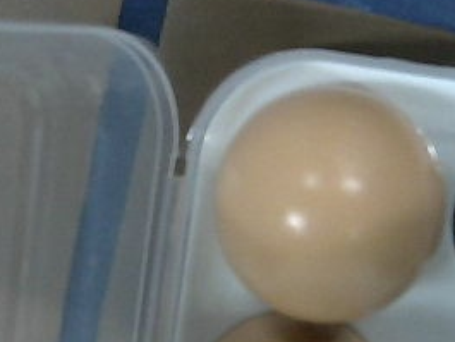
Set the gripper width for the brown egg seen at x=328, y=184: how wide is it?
Approximately 39 millimeters.

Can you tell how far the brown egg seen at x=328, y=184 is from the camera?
Approximately 126 millimeters.

